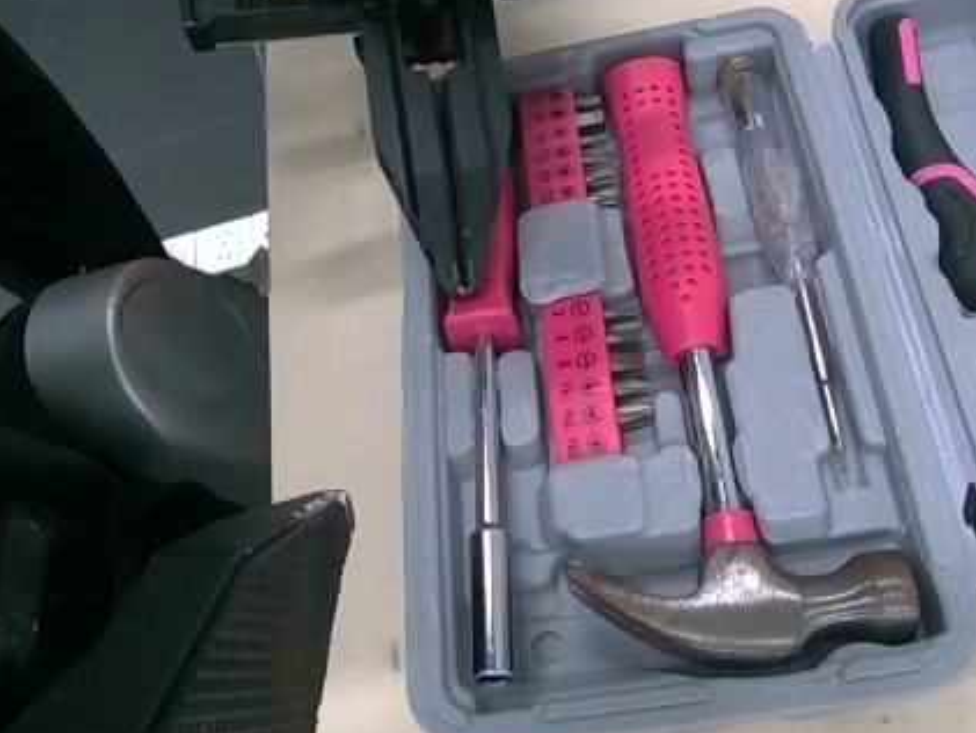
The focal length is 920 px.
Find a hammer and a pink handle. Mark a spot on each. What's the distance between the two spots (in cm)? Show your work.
Hammer: pixel (756, 618), depth ≈ 19.0 cm
Pink handle: pixel (678, 263), depth ≈ 23.2 cm
Offset across the image ≈ 8.3 cm
Depth offset = 23.2 - 19.0 = 4.2 cm
Straight-line distance = √(offset across the image² + depth offset²) = √(8.3² + 4.2²) = 9.3 cm
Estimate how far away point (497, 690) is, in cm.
20.6
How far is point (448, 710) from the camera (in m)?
0.192
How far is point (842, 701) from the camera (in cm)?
18.1
